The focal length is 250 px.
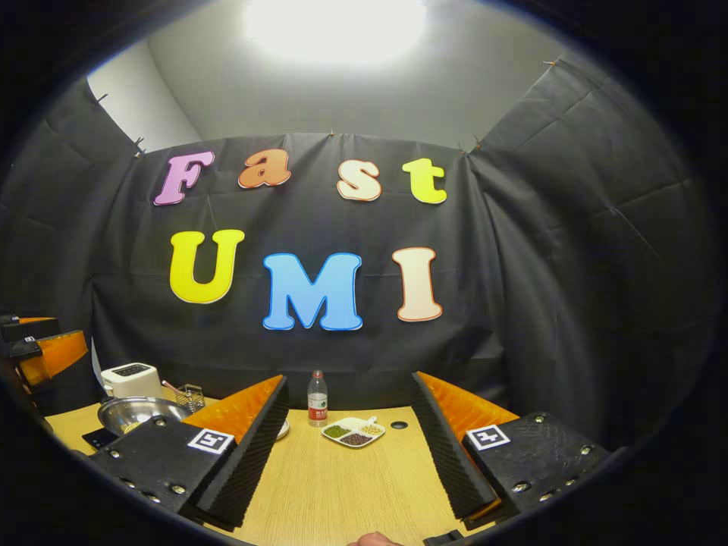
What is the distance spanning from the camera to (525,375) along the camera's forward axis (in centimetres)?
59.7

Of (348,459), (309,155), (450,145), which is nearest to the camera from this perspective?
(348,459)

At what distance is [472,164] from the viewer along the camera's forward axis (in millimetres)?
991

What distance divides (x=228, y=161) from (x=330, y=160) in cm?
49.0

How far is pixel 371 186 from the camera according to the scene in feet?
3.122

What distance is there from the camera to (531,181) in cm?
67.4

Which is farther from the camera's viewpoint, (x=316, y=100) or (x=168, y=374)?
(x=316, y=100)

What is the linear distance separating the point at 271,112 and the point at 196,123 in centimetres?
88.9

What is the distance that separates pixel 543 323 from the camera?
0.586 m

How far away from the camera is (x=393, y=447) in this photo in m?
0.491

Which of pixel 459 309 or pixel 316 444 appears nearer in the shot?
pixel 316 444

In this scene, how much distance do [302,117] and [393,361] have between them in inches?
97.89

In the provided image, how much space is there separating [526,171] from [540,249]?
346 mm

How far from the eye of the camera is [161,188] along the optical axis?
777 millimetres

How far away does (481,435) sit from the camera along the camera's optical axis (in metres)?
0.064

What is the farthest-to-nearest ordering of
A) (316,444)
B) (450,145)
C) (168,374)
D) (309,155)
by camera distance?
(450,145), (309,155), (168,374), (316,444)

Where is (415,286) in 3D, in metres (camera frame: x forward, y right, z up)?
(0.860, 0.188, -0.053)

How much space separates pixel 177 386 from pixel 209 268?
599 millimetres

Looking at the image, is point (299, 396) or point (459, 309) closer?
point (299, 396)

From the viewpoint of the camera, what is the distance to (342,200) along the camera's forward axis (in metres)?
0.919

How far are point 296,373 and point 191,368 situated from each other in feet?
1.446

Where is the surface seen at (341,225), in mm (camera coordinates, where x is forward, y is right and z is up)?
(895, -82, 202)

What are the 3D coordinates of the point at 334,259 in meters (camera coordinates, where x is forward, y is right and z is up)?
(0.863, -0.104, 0.054)
